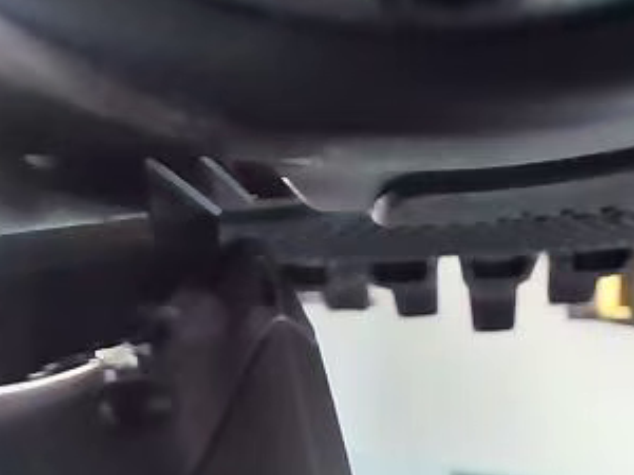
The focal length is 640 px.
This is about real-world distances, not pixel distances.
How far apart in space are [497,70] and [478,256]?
0.033 meters

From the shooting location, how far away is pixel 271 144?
5.8cm

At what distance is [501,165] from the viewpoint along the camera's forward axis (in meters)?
0.061

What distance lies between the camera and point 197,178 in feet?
0.223

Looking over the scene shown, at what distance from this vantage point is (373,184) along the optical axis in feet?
0.209

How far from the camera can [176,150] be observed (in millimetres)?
62

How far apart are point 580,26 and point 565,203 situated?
21mm

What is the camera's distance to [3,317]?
71 mm

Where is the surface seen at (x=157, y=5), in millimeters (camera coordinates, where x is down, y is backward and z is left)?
(-17, -53, 12)

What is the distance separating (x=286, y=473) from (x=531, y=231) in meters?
0.040

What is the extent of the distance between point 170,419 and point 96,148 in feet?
0.085

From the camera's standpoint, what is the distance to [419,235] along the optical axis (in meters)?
0.076

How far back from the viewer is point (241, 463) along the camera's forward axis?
0.062 m

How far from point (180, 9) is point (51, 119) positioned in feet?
0.053

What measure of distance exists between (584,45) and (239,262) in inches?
1.56

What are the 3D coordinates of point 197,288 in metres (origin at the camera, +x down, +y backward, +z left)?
(0.005, -0.068, 0.012)

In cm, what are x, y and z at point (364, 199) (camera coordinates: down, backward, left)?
(-0.4, -6.7, -0.5)

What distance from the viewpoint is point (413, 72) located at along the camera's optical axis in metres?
0.054
